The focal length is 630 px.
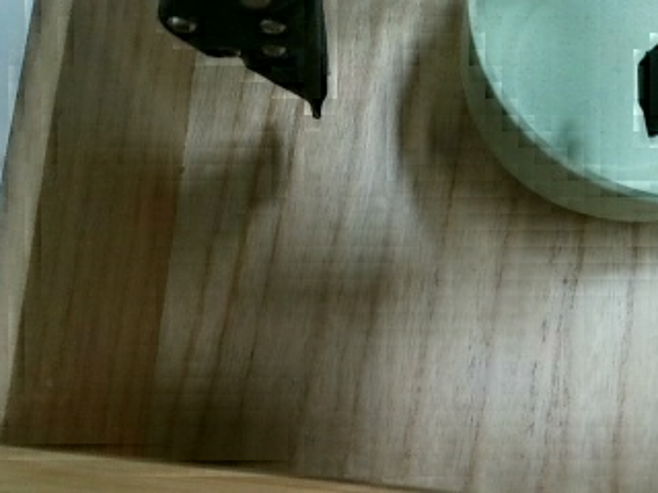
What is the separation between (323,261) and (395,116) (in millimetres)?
56

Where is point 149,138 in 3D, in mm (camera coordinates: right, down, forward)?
(-52, -31, 186)

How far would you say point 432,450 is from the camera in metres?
0.199

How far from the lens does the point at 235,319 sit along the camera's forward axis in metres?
0.208

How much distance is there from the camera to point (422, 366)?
0.203m

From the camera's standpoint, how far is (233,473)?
111 millimetres

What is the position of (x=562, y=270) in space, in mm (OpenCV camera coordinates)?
(76, 8, 205)

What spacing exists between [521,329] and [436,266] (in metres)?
0.034

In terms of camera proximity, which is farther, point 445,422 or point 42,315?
point 445,422

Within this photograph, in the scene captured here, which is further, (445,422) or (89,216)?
(445,422)

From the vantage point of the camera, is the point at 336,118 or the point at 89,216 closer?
the point at 89,216

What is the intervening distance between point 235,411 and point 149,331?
3.7 centimetres

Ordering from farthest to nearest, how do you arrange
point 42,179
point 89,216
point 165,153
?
point 165,153 → point 89,216 → point 42,179

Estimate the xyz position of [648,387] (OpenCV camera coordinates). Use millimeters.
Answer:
(101, 44, 197)

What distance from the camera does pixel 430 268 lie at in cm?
20.7

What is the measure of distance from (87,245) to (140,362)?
0.179ft

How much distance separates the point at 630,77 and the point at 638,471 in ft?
0.423

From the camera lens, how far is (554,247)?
206mm

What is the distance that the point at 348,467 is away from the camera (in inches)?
7.84

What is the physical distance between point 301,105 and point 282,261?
54mm

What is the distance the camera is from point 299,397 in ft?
0.667

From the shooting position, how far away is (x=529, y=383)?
200 mm

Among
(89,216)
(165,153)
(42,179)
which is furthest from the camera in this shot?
(165,153)
